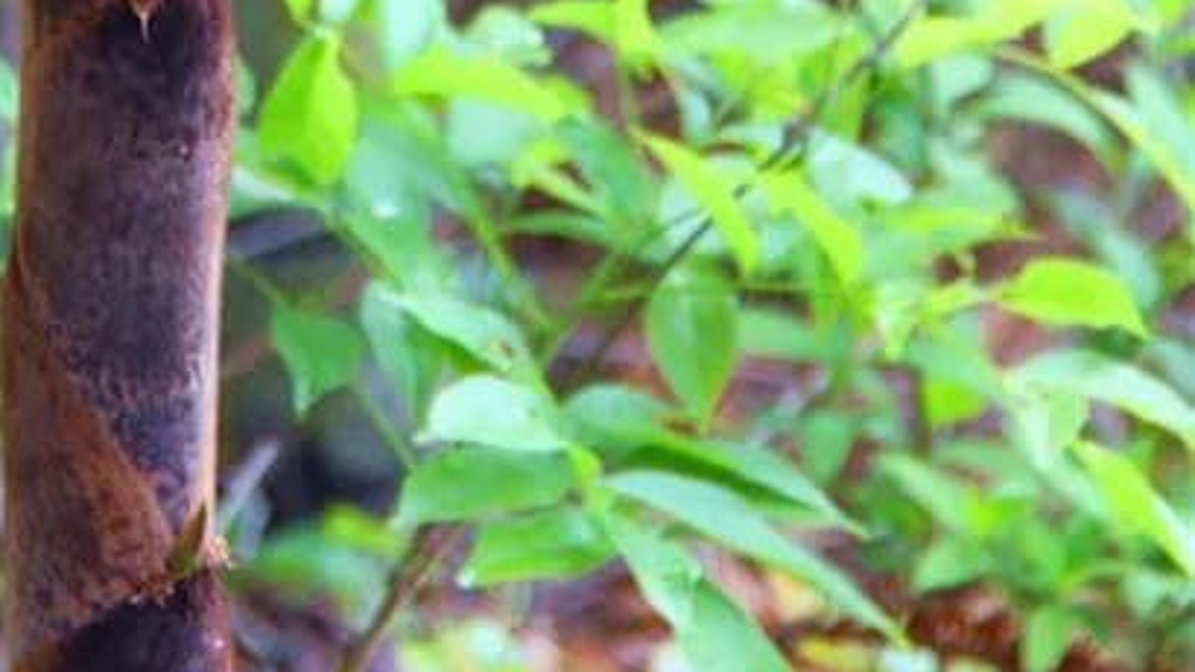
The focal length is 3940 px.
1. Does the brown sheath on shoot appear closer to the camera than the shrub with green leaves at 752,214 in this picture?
Yes
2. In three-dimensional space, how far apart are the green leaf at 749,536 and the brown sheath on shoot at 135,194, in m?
0.30
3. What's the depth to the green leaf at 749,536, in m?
1.51
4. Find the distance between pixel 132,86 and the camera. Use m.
1.36
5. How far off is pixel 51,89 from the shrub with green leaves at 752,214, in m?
0.38
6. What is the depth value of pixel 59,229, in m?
1.38
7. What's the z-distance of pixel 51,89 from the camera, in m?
1.38
